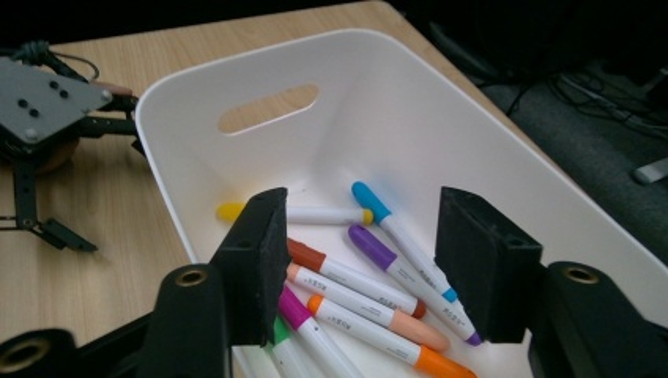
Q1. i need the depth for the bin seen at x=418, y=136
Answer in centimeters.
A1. 26.5 cm

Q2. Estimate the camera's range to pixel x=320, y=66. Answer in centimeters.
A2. 25.4 cm

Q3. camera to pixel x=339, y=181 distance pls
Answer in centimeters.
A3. 34.1 cm

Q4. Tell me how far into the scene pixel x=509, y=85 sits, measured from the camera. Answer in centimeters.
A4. 163.1 cm

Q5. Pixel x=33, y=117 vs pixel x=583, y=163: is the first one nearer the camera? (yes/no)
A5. yes

